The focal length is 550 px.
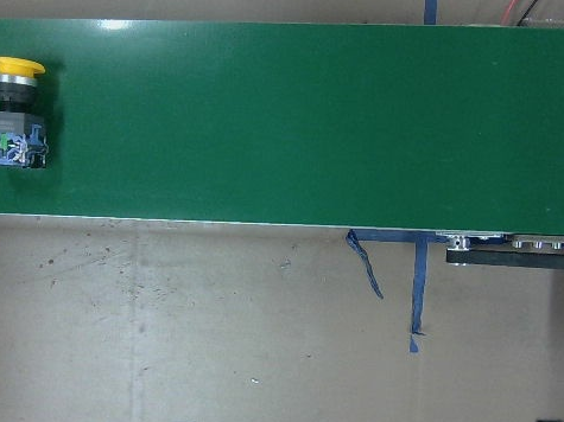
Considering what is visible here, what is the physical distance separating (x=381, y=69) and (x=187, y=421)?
0.346 meters

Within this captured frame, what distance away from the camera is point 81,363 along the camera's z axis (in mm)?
509

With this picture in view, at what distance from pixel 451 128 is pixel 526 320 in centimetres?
18.7

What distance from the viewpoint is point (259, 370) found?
1.604ft

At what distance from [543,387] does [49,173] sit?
44.3cm

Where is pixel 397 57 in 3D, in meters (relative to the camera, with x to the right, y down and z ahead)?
(0.085, -0.113, 0.407)

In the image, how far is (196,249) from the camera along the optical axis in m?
0.496

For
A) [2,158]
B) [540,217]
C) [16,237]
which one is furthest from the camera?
[16,237]

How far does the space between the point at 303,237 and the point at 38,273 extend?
242 mm

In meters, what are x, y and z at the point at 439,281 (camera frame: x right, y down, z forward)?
(0.137, 0.061, 0.470)

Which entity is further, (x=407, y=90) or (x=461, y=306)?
(x=461, y=306)

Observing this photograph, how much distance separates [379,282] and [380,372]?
0.080 metres

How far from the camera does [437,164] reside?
1.320 feet

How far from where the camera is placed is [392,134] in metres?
0.407

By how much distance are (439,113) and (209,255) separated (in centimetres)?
23.1

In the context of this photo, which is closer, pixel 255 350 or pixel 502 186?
pixel 502 186

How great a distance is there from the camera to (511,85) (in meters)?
0.397

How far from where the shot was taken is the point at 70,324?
510 mm

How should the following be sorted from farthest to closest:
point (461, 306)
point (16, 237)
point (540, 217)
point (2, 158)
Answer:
point (16, 237)
point (461, 306)
point (2, 158)
point (540, 217)

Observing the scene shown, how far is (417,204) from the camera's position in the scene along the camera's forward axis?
0.403 meters

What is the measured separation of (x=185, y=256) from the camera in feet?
1.633

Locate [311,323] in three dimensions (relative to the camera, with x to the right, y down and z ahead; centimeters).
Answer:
(2.6, 9.9, 48.3)

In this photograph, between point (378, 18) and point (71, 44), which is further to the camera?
point (378, 18)
